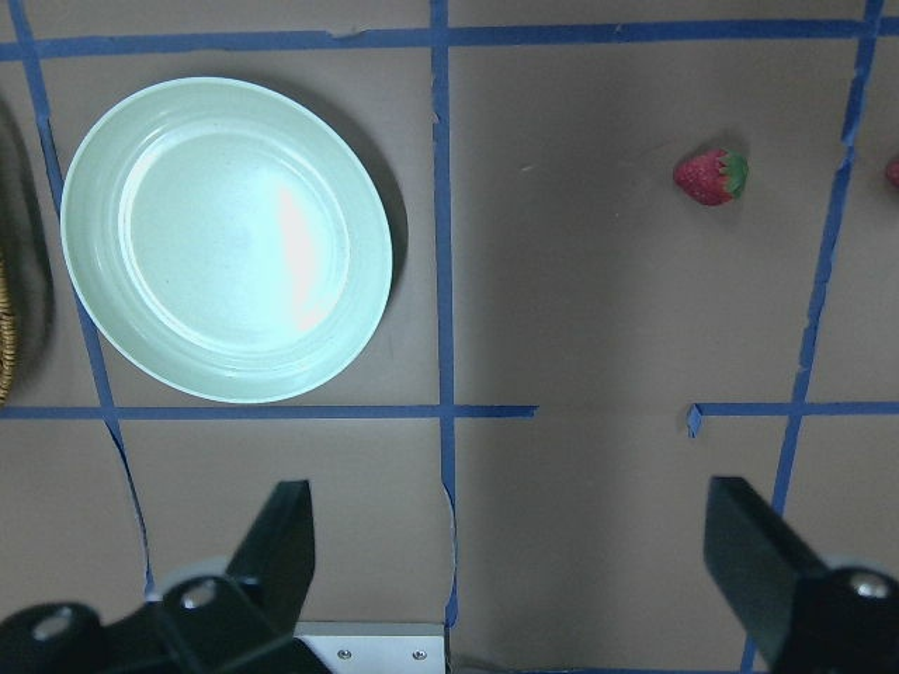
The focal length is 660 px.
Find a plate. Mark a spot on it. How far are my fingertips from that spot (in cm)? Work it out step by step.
Where the fingertips would meet: at (508, 493), depth ≈ 15.9 cm
Plate: at (226, 235), depth ≈ 40.8 cm
Forward = object depth - fingertip depth = 40.8 - 15.9 = 24.9 cm
Right of the fingertips ≈ -15.7 cm
Down from the fingertips ≈ -10.0 cm
Distance = √(forward² + right² + down²) = √(24.9² + (-15.7)² + (-10.0)²) = 31.1 cm
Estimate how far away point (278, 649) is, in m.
0.080
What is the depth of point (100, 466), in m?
0.481
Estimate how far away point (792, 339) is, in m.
0.431
